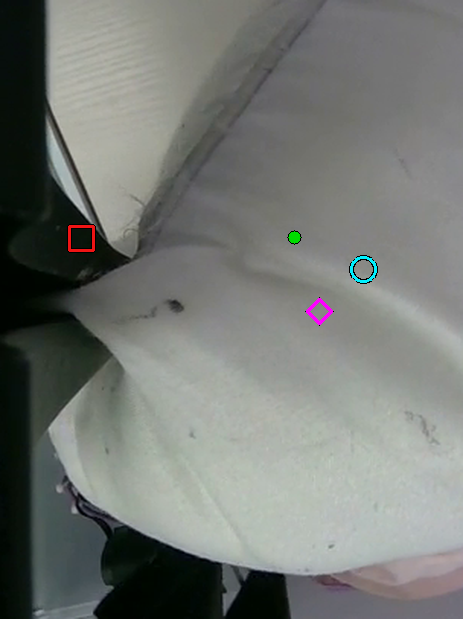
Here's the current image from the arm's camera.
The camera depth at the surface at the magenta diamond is 12.0 centimetres.
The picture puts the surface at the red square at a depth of 9.4 centimetres.
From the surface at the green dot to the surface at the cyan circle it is 1.5 centimetres.
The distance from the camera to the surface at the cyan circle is 12.2 centimetres.
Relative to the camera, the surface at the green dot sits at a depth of 12.3 centimetres.
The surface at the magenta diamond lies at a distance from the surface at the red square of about 5.0 centimetres.
